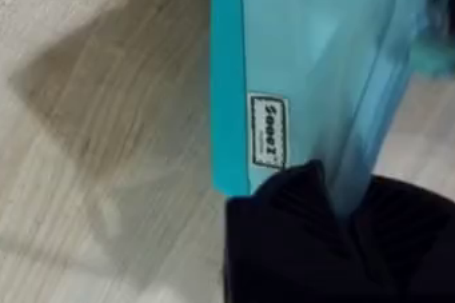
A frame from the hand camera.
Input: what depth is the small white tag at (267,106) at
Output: Its depth is about 200 mm.
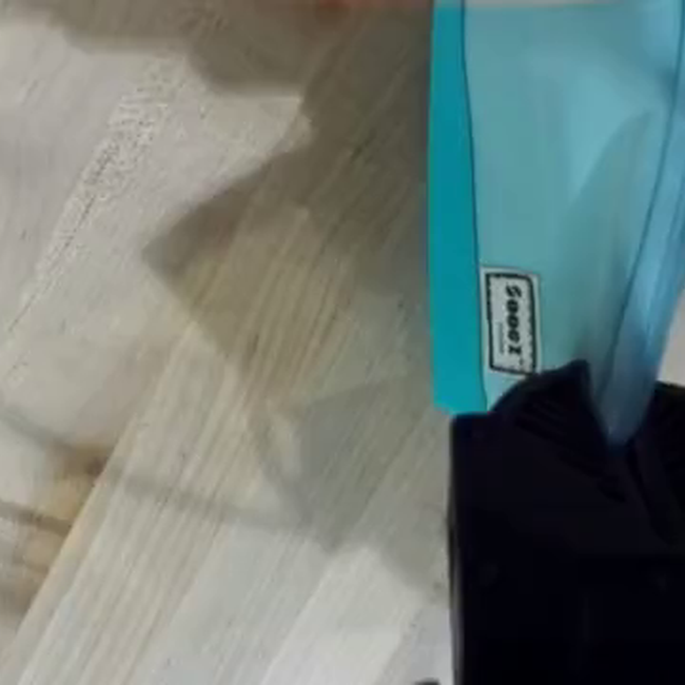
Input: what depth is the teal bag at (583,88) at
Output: Its depth is about 183 mm.
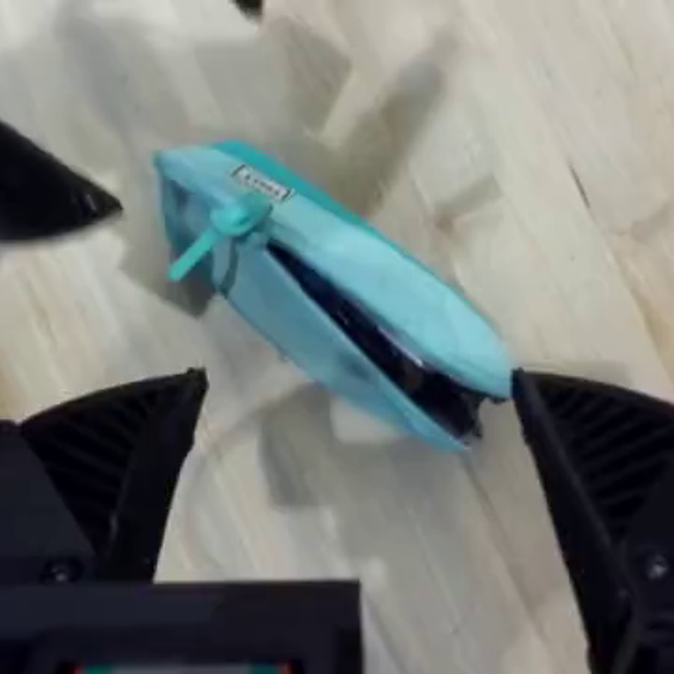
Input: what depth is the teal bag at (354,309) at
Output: Its depth is about 357 mm.
